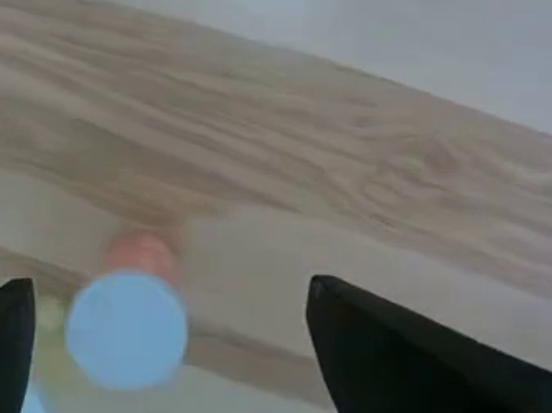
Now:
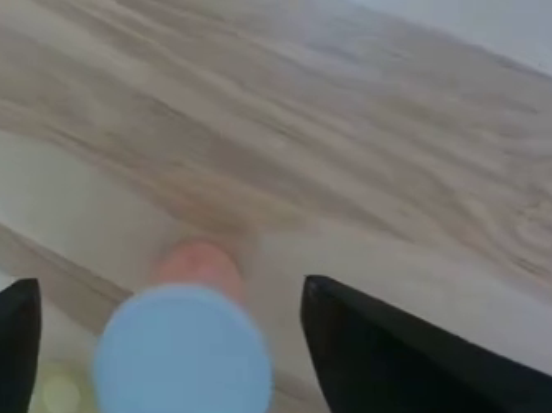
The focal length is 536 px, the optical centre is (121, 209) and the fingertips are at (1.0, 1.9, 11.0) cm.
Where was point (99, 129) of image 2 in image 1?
[50, 153]
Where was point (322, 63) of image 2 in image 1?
[219, 84]
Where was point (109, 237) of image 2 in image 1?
[66, 237]
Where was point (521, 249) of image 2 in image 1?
[377, 208]
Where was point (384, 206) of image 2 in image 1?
[276, 188]
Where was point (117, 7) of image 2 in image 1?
[53, 55]
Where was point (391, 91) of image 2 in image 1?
[272, 100]
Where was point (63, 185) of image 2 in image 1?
[25, 200]
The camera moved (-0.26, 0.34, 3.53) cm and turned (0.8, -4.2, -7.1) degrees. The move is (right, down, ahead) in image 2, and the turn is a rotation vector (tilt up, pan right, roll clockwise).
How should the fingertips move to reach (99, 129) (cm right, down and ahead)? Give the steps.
Match in image 1: (50, 153)
Lens distortion: small
With the camera's turn undone = (50, 153) rotated by (-0.8, 4.2, 7.1) degrees = (97, 155)
Disparity in y = 155 - 129 = 26 px
Pixels from centre = 155 - 209 = -54 px
Depth = (focal length * move down - pixels from centre * move ahead) / disparity = (536 * 0.34 - (-54) * 3.53) / 26 = (182.24 - (-190.62)) / 26 = 372.86 / 26 = 14.3 cm
Right of the camera = (x - centre x) * depth / focal length = (99 - 121) * 14.3 / 536 = -0.6 cm
Down from the camera = (y - centre y) * depth / focal length = (129 - 209) * 14.3 / 536 = -2.1 cm
From the fingertips = (right, down, depth) - fingertips = (-0.6, -2.1, 14.3) - (1.0, 1.9, 11.0) = (-1.6, -4.0, 3.3) cm
Between the fingers? no
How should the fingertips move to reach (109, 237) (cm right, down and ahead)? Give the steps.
Match in image 1: (66, 237)
Lens distortion: small
With the camera's turn undone = (66, 237) rotated by (-0.8, 4.2, 7.1) degrees = (102, 240)
Disparity in x = 102 - 109 = -7 px, too small to triangulate
Depth by eye: about 14.2 cm
Right of the camera = (x - centre x) * depth / focal length = (109 - 121) * 14.2 / 536 = -0.3 cm
Down from the camera = (y - centre y) * depth / focal length = (237 - 209) * 14.2 / 536 = 0.7 cm
From the fingertips = (right, down, depth) - fingertips = (-0.3, 0.7, 14.2) - (1.0, 1.9, 11.0) = (-1.3, -1.2, 3.2) cm
Between the fingers? no
